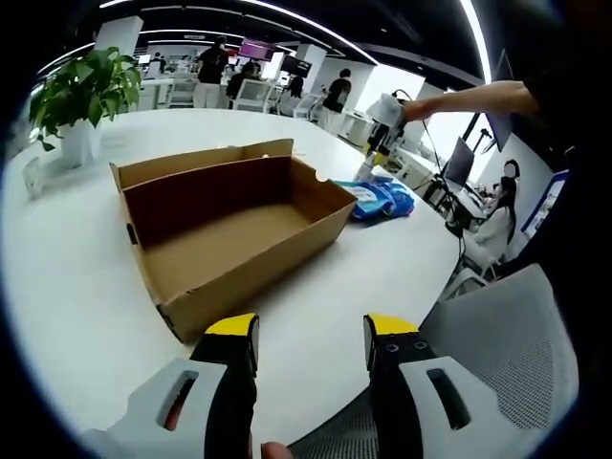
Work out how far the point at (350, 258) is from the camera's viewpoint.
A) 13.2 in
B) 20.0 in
A)
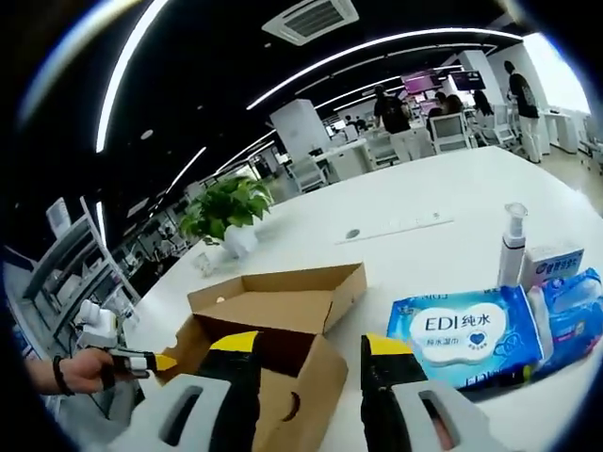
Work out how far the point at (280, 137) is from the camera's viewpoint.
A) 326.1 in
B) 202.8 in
B)
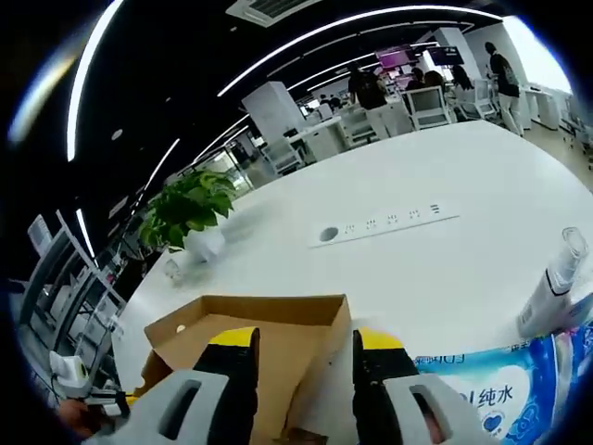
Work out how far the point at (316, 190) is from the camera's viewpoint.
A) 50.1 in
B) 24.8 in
B)
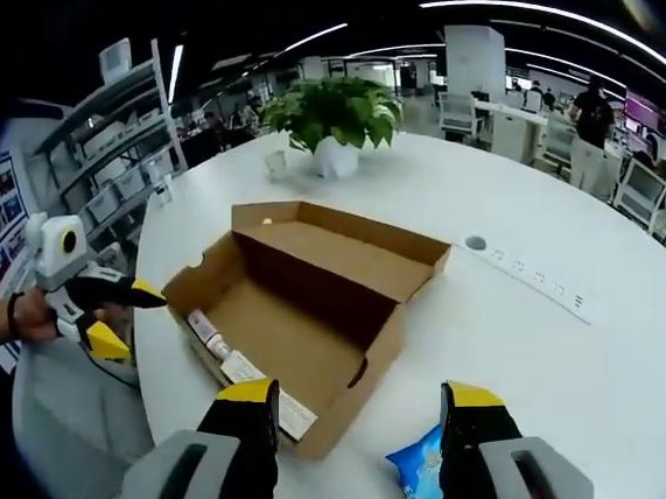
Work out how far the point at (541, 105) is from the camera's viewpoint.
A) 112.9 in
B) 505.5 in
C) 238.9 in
A)
